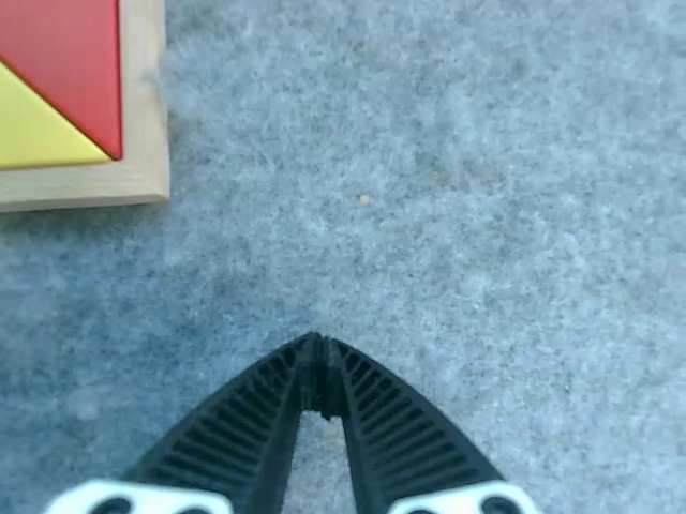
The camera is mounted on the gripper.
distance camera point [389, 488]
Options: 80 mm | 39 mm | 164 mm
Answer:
80 mm
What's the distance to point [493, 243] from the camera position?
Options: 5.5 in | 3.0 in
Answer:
5.5 in
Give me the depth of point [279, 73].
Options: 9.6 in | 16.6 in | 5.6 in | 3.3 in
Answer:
5.6 in
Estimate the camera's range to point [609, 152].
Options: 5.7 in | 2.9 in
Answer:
5.7 in
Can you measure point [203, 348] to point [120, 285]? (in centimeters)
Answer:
2.9 cm.
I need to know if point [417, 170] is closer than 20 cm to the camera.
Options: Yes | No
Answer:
Yes
